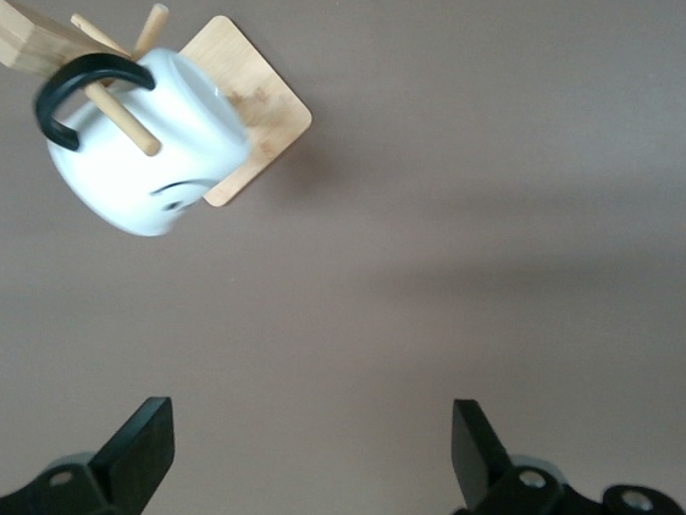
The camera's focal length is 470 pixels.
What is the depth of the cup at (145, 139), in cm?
25.6
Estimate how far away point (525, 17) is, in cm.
52.2
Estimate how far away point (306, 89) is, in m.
0.548
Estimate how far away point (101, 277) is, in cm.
59.7
